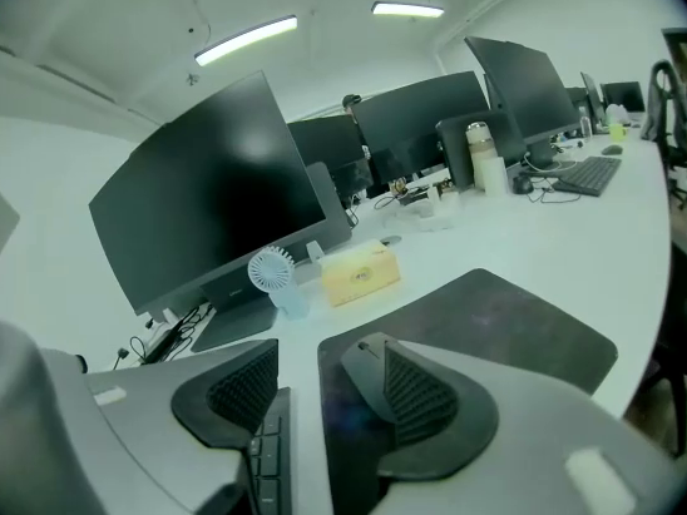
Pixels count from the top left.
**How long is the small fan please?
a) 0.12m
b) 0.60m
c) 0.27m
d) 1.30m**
a) 0.12m

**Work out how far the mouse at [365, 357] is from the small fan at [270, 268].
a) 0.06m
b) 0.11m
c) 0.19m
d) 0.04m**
c) 0.19m

